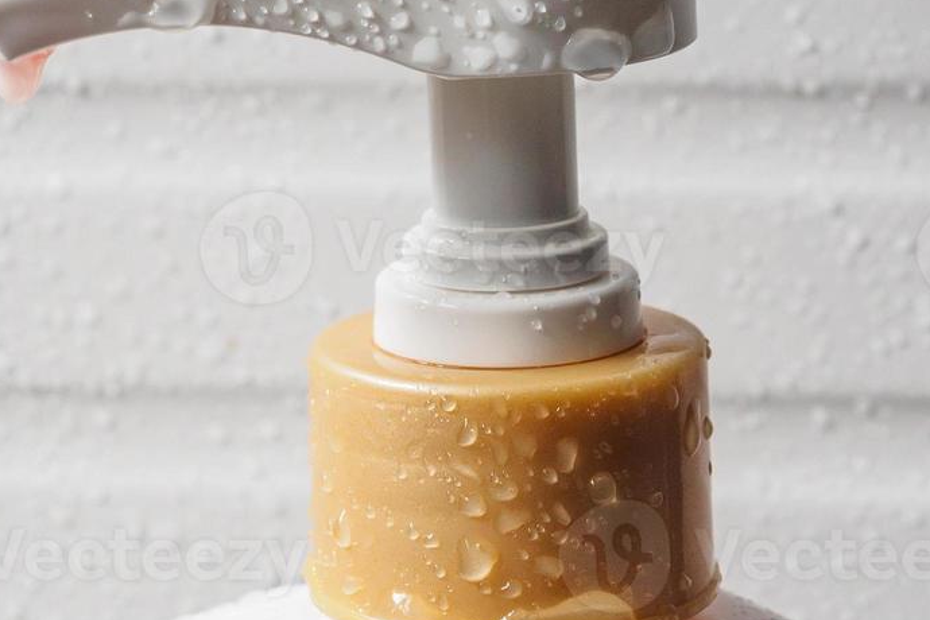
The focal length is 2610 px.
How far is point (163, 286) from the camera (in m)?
0.290
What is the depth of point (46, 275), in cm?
29.0
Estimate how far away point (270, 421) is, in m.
0.291
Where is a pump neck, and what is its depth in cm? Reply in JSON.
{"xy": [504, 150], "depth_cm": 21.5}
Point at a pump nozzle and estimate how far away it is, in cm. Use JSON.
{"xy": [419, 2], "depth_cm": 20.5}
